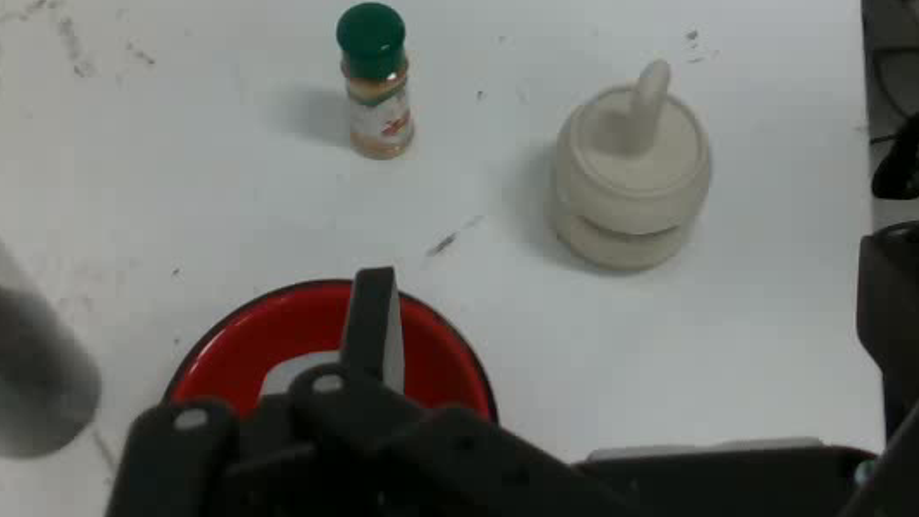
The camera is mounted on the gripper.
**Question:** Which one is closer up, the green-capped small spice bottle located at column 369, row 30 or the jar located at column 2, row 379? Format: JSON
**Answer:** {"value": "jar"}

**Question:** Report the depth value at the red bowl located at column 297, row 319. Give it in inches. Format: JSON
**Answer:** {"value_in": 19.9}

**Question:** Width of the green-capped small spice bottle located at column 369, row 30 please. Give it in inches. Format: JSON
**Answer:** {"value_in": 1.2}

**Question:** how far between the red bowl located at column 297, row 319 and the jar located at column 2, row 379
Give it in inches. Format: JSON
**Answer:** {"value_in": 5.1}

